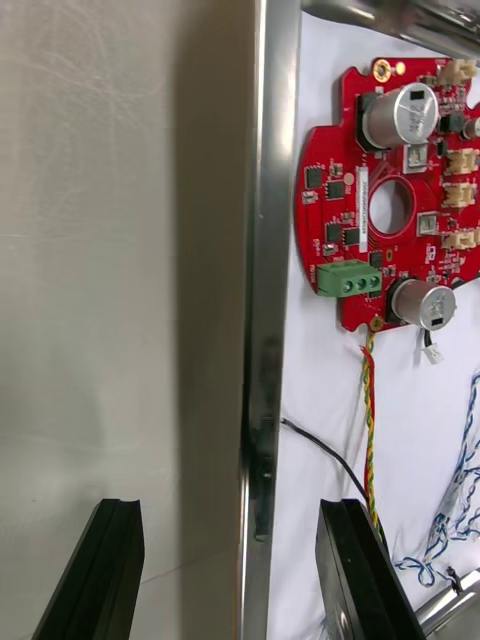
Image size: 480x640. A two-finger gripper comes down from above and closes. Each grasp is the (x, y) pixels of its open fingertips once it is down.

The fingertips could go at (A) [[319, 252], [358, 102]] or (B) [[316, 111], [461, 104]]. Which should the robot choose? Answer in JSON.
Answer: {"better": "B", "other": "slips"}

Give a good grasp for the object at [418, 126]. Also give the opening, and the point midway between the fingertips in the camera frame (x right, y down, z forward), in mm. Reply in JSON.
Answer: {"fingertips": [[385, 52], [401, 183]], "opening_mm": 40, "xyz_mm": [52, -64, 126]}

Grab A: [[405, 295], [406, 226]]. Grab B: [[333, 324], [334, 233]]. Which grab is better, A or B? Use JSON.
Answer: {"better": "B", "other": "misses"}

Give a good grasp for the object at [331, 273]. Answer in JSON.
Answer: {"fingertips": [[343, 231], [348, 320]]}

